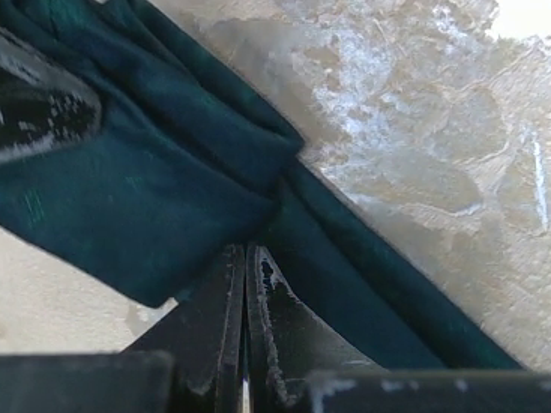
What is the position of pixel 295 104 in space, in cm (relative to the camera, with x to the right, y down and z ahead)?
(0.5, -2.7, 15.3)

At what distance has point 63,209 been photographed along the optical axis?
0.440ft

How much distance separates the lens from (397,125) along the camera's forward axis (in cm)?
14.6

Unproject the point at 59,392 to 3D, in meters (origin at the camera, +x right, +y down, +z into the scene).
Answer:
(-0.012, 0.010, 0.032)

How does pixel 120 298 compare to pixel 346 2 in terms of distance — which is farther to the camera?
pixel 120 298

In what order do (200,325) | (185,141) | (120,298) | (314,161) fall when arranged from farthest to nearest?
(120,298)
(314,161)
(185,141)
(200,325)

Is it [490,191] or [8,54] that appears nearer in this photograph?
[8,54]

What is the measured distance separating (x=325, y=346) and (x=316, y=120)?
0.079 m

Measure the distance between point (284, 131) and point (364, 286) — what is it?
4.4 centimetres

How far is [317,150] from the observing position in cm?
15.4

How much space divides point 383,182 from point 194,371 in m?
0.089

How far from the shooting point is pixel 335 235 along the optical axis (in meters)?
0.151

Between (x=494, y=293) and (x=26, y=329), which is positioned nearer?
(x=494, y=293)

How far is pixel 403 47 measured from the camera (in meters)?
0.142

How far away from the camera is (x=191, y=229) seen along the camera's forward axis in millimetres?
141

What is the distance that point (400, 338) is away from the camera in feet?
0.486

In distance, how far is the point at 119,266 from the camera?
0.142 m

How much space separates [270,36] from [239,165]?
0.122ft

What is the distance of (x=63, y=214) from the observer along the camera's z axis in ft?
0.441

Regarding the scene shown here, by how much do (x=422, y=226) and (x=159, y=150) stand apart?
67 mm

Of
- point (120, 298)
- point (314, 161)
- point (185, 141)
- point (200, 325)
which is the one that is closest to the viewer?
point (200, 325)

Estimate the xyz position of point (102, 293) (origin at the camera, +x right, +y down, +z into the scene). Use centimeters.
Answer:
(-5.4, 2.7, 18.5)
